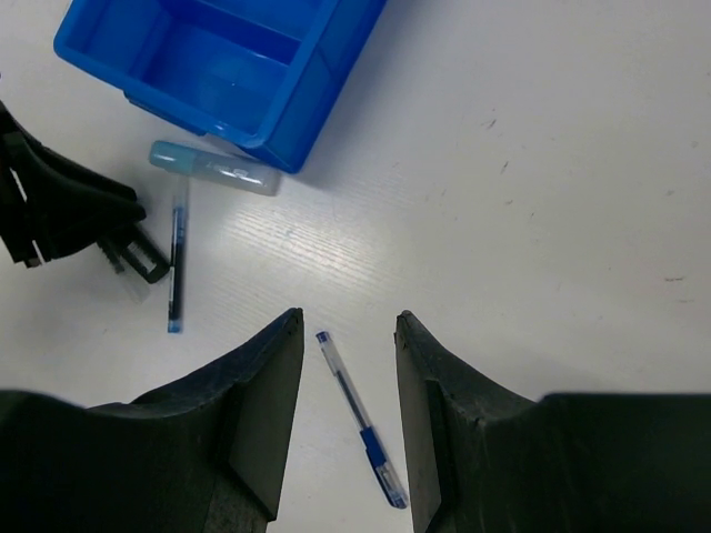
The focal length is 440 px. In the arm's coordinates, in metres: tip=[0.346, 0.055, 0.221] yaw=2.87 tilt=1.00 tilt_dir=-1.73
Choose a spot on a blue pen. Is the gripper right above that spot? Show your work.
Blue pen: pixel (383, 471)
Going straight down, the gripper lands at: (405, 316)
Error right in the image: about -0.019 m
Error up in the image: about -0.124 m
Image right, in the arm's axes = (cos(yaw), sin(yaw)) = (cos(2.87), sin(2.87)) = (-0.963, 0.268)
Image up, in the arm's axes = (-sin(yaw), cos(yaw)) = (-0.268, -0.963)
Move = error right * image right + error up * image up = -0.019 * (-0.963, 0.268) + (-0.124) * (-0.268, -0.963) = (0.052, 0.114) m
New position = tip + move = (0.346, 0.055) + (0.052, 0.114) = (0.398, 0.169) m
Length of the move = sqrt(0.052^2 + 0.114^2) = 0.125 m
Lined up (within 0.02 m)? 0.125 >= 0.02, so no
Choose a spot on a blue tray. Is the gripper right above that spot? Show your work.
Blue tray: pixel (250, 72)
Going straight down, the gripper lands at: (405, 316)
Error right in the image: about -0.136 m
Error up in the image: about 0.216 m
Image right, in the arm's axes = (cos(yaw), sin(yaw)) = (cos(2.87), sin(2.87)) = (-0.963, 0.268)
Image up, in the arm's axes = (-sin(yaw), cos(yaw)) = (-0.268, -0.963)
Move = error right * image right + error up * image up = -0.136 * (-0.963, 0.268) + 0.216 * (-0.268, -0.963) = (0.073, -0.244) m
New position = tip + move = (0.346, 0.055) + (0.073, -0.244) = (0.419, -0.189) m
Length of the move = sqrt(0.073^2 + (-0.244)^2) = 0.255 m
Lined up (within 0.02 m)? 0.255 >= 0.02, so no
